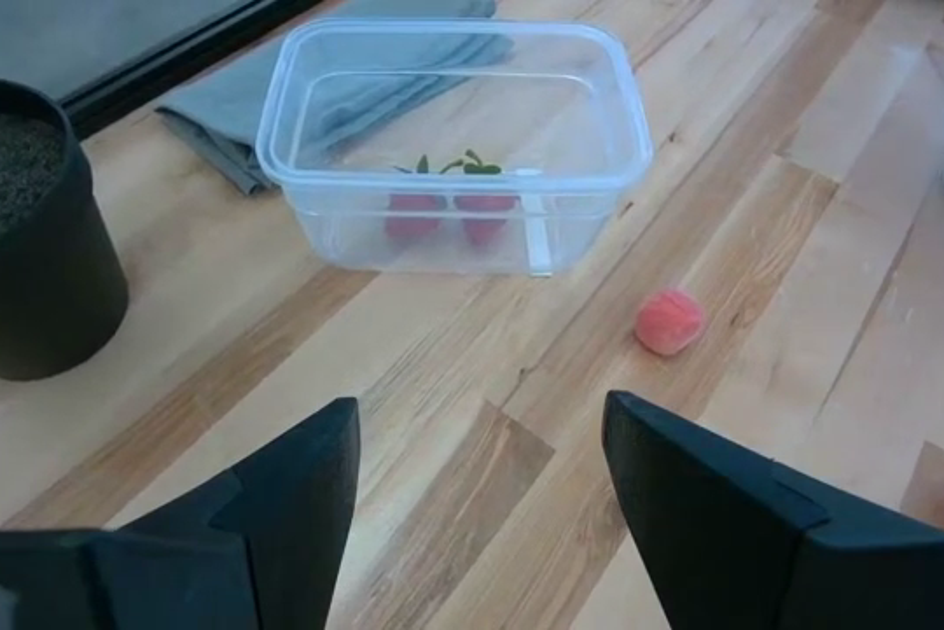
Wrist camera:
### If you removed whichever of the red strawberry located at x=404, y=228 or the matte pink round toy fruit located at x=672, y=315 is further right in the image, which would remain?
The red strawberry.

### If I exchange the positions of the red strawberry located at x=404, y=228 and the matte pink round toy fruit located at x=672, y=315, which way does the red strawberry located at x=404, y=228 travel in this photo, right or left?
Right.

